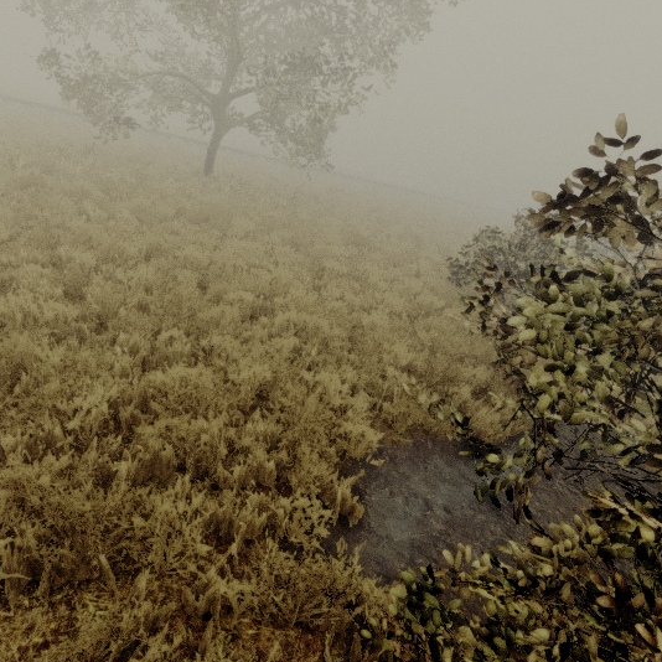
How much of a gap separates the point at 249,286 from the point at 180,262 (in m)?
1.71

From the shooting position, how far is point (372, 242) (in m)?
13.5

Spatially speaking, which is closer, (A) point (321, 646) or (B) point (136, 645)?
(B) point (136, 645)

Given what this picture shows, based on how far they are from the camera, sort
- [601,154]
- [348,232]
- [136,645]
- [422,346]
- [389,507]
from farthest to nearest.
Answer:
1. [348,232]
2. [422,346]
3. [389,507]
4. [601,154]
5. [136,645]

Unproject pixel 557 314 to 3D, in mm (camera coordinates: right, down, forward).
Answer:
(1840, -145, 3363)

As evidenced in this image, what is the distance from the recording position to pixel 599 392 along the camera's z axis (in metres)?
3.00

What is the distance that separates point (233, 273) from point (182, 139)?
27199 millimetres

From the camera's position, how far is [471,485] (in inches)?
190

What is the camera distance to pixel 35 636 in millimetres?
2367

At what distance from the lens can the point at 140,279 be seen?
6.07 meters

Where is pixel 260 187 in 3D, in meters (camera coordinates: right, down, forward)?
(-3.36, -6.83, 18.39)

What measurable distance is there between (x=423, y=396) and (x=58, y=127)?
24.4 meters

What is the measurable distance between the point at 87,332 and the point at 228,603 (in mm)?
3772

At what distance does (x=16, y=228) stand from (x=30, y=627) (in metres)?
6.78

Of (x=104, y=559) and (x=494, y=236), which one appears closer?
(x=104, y=559)

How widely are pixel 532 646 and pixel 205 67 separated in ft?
76.0

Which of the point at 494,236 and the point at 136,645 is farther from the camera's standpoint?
the point at 494,236

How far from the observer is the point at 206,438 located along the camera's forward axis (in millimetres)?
3414

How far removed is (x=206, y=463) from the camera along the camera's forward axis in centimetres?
370

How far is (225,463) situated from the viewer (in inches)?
148

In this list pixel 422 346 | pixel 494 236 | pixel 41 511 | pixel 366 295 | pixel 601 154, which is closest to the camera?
pixel 41 511

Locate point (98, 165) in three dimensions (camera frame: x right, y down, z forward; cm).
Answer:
(-801, -570, 1293)

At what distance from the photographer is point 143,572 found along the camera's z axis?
2.65 meters
